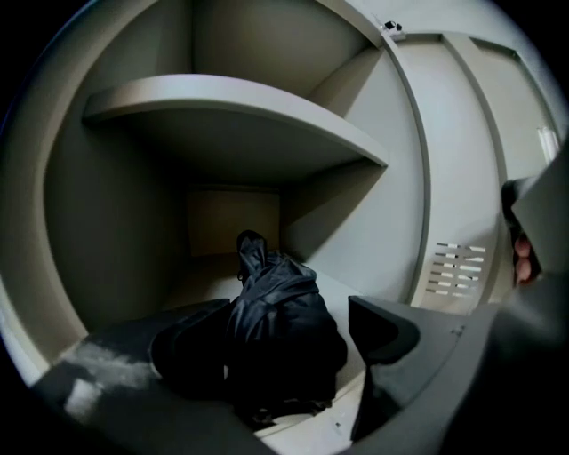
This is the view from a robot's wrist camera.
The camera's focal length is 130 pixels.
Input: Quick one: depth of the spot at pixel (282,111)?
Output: about 3.2 in
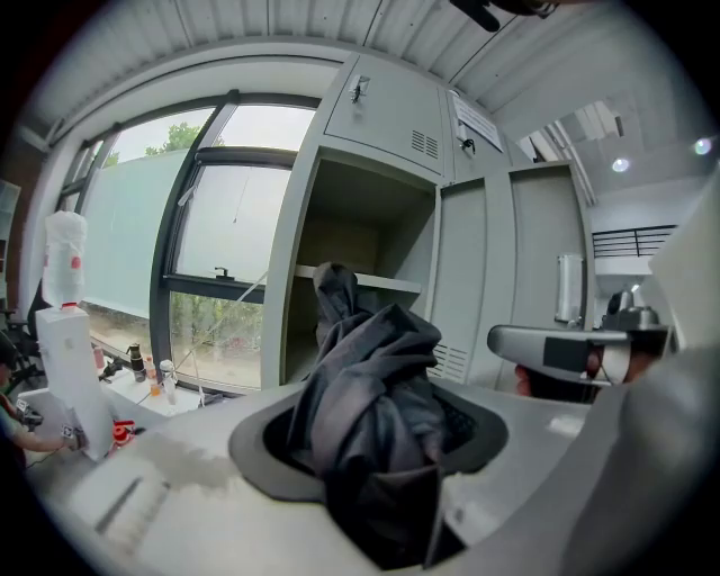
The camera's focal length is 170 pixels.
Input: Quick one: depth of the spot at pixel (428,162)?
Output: about 11.4 in
